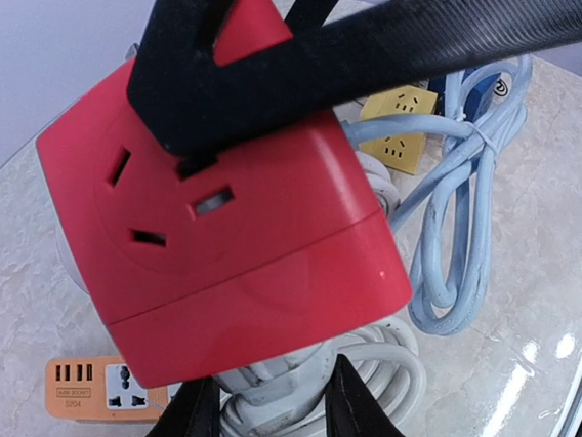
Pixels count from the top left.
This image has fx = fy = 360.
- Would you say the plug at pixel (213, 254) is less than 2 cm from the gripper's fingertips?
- No.
